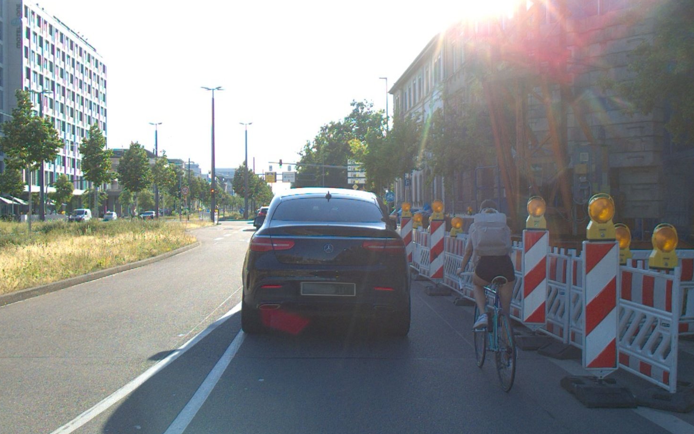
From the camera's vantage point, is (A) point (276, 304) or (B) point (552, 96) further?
(B) point (552, 96)

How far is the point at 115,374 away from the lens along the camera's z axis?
22.8 ft

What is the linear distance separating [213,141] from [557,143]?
60.8m

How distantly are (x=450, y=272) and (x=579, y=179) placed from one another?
9.38 ft

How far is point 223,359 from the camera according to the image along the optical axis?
7.74 metres

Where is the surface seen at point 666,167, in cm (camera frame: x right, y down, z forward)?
(732, -108, 1754)

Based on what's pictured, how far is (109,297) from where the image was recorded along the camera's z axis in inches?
500

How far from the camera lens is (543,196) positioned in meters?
14.9

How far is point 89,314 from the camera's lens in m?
10.6

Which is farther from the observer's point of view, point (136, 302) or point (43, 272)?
point (43, 272)

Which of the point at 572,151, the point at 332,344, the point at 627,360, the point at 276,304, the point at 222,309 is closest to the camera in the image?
the point at 627,360

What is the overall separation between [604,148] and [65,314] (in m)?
9.69

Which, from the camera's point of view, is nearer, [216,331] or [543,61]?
[216,331]

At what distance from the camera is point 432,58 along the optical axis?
54526 millimetres

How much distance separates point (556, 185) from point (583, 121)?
1.25 meters

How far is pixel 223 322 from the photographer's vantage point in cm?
1014

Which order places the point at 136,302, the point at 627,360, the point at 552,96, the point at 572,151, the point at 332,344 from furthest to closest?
the point at 572,151
the point at 552,96
the point at 136,302
the point at 332,344
the point at 627,360

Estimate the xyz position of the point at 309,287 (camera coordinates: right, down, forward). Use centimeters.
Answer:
(-40, 73, 833)

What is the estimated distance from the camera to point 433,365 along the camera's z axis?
24.8 ft

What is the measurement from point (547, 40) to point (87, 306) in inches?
345

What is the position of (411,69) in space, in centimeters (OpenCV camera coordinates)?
(515, -1117, 6055)

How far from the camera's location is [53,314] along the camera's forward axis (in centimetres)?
1064

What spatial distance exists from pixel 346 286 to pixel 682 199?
14.9 metres
